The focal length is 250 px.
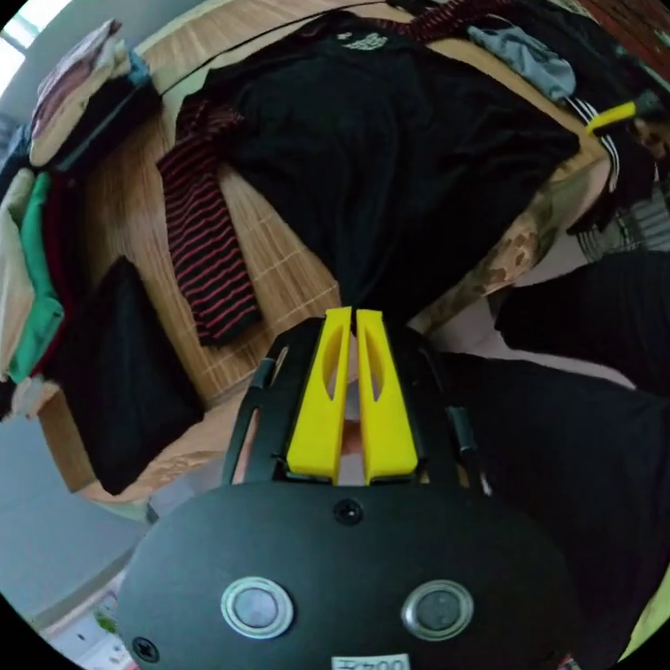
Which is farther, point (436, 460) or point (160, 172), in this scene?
point (160, 172)

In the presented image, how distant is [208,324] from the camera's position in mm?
388

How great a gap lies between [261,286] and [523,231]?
47.9 centimetres

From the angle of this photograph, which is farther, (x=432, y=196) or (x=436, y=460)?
(x=432, y=196)

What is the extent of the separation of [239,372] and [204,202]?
321 mm

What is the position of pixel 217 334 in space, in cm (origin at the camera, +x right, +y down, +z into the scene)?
(-19.2, 0.0, 38.9)

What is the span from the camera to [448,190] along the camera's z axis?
0.34m

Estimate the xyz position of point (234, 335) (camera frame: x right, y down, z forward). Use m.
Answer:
(-0.161, 0.003, 0.387)

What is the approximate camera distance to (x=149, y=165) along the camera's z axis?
44.9 cm

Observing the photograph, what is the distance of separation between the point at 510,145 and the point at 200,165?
0.61m

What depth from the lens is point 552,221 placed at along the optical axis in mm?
352

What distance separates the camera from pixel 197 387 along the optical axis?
0.42 m

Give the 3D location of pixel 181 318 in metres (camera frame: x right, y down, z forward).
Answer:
(-0.289, -0.028, 0.427)

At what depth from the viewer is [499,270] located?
0.42m

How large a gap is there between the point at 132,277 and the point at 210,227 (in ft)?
0.65

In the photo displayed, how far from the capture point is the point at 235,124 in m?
0.38

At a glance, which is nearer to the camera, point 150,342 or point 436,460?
point 436,460

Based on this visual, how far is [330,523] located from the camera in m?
0.05

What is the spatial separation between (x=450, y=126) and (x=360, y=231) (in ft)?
0.93

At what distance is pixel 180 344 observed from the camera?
16.84 inches

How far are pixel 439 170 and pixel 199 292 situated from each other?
0.46m
